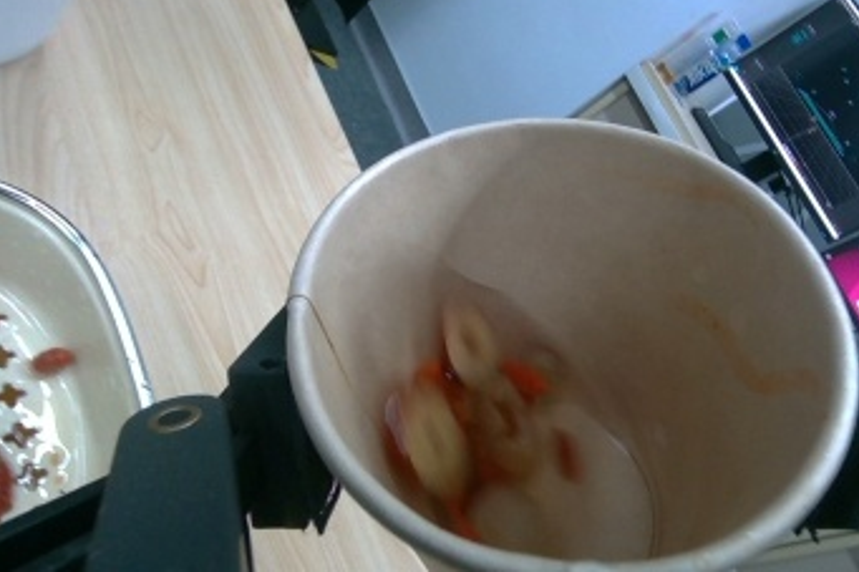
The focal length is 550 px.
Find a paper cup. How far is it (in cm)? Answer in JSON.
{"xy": [631, 260], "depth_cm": 11.2}
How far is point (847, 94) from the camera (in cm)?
147.4
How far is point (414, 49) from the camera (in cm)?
169.5
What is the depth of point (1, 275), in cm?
16.8
